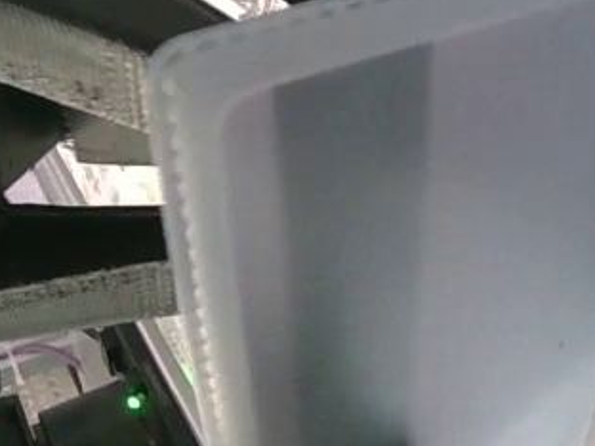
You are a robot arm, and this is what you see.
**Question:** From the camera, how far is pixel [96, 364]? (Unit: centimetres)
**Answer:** Around 51.2 centimetres.

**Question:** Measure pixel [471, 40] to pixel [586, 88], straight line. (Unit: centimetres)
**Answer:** roughly 1.5 centimetres

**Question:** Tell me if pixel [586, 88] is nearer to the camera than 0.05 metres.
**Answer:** No

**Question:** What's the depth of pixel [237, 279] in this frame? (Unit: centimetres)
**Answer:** Approximately 6.8 centimetres.

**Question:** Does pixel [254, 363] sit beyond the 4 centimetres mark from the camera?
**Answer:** Yes

